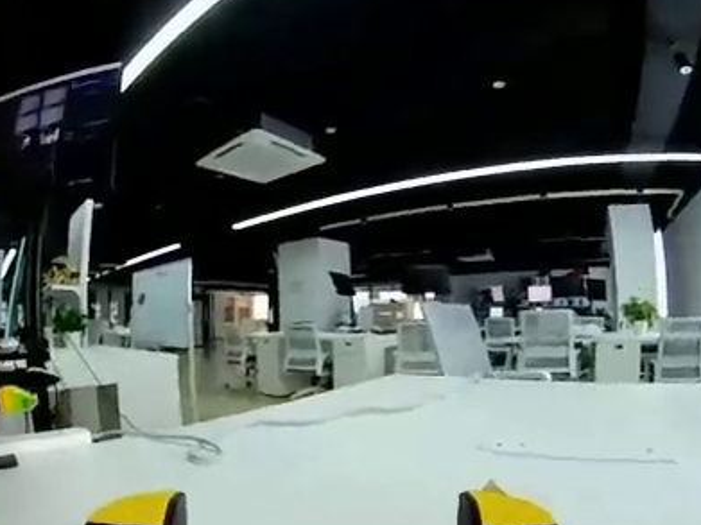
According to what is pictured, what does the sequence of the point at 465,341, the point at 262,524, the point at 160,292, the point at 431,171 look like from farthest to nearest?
the point at 431,171 > the point at 160,292 > the point at 465,341 > the point at 262,524

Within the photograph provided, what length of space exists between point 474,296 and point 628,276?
7.719 ft

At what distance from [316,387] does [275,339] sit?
745 mm

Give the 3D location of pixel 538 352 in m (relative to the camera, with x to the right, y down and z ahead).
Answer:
(1.501, 0.651, 2.665)

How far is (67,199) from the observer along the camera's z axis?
0.76 meters

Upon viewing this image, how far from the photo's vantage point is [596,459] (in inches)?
13.97

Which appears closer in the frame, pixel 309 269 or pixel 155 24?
pixel 155 24

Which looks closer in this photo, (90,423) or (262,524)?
(262,524)

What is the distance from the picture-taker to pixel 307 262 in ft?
16.43

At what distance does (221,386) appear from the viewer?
4.43 meters

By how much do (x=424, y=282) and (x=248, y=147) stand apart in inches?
95.21

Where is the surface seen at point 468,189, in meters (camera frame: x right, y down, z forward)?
(1.545, -0.996, 4.743)

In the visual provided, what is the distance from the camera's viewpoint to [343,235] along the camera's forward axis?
17.849ft

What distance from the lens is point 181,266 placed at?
233.2 centimetres

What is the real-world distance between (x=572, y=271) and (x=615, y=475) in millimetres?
5275

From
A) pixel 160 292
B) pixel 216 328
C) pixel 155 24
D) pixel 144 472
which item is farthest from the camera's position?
pixel 216 328

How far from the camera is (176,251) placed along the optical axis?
473.8 cm

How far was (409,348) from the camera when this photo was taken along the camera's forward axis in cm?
369.4

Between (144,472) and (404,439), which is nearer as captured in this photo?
(144,472)

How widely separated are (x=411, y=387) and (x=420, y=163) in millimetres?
3562

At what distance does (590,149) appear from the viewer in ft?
10.99

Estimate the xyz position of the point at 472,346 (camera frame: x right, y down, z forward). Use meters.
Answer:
(0.535, 0.352, 1.557)

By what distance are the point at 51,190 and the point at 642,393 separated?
1518 millimetres
